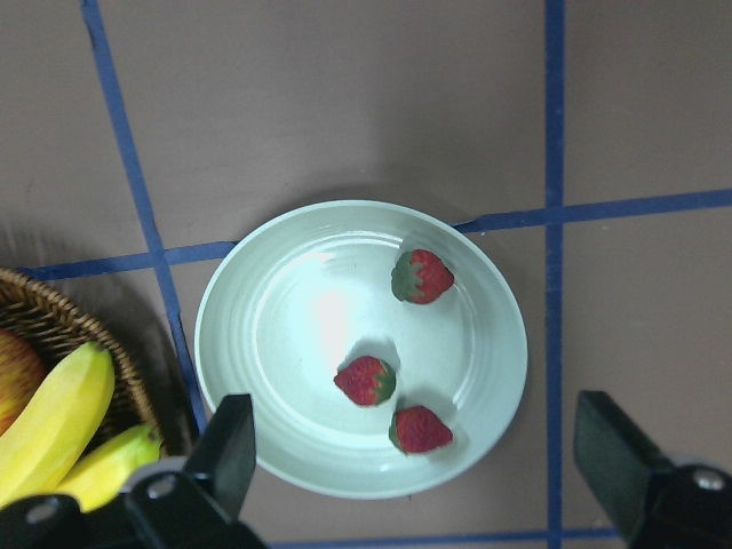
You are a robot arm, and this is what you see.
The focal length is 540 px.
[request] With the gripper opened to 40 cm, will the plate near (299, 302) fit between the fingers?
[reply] Yes
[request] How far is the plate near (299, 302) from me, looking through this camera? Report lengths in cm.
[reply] 32.8
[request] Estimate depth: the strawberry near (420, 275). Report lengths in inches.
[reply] 11.3
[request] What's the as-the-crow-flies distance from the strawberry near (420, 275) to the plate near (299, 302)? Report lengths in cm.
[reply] 8.4
